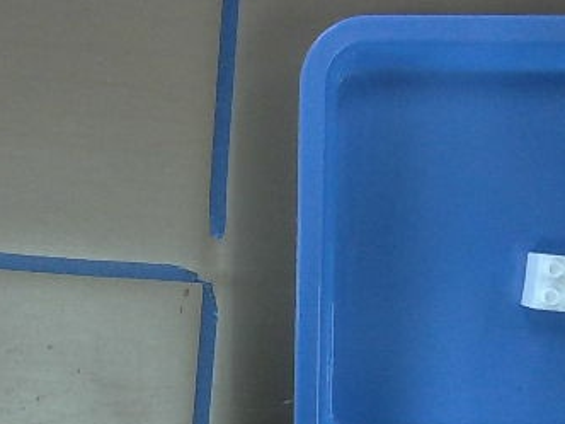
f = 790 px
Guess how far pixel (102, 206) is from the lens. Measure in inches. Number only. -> 18.6
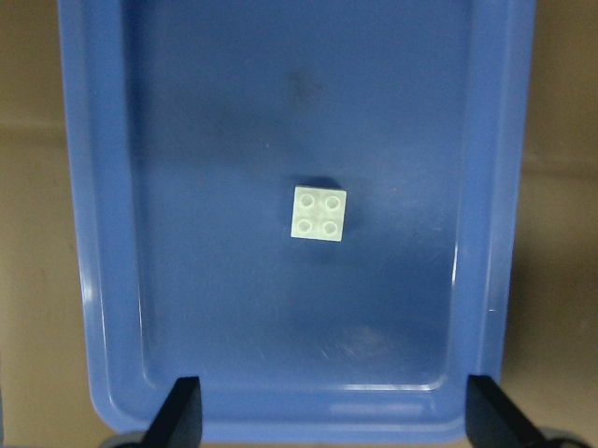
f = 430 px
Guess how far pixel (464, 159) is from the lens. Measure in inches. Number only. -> 11.4
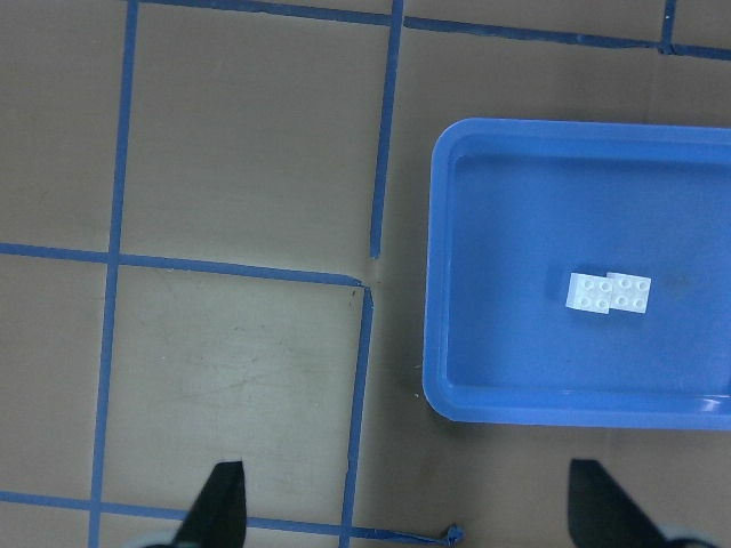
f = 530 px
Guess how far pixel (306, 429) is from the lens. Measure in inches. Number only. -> 19.8
